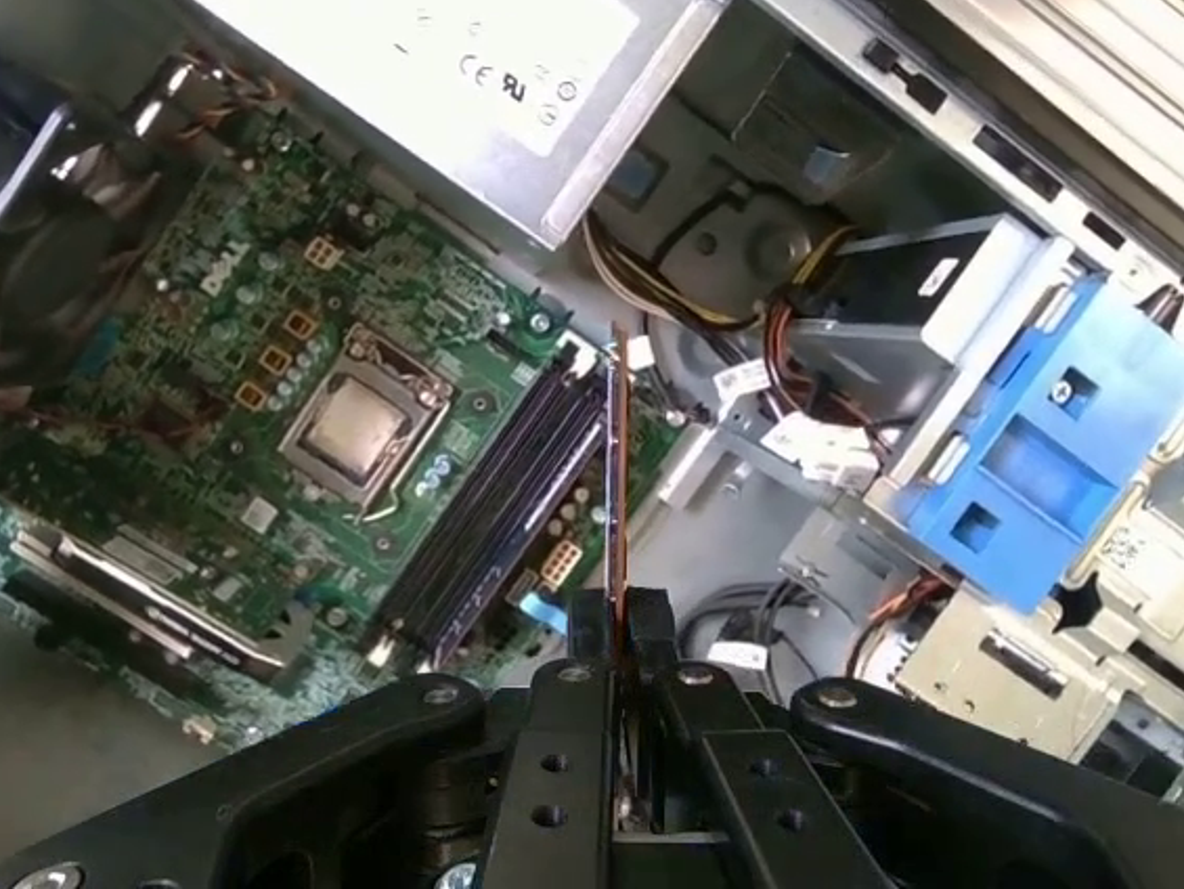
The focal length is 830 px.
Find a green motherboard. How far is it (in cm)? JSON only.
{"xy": [177, 458], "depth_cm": 35.5}
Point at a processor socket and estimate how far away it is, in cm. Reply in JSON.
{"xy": [376, 405], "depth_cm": 35.2}
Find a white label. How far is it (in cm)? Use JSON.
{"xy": [950, 265], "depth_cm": 22.9}
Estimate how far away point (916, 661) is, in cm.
22.8
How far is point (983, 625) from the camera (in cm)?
22.8
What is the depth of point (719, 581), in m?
0.391
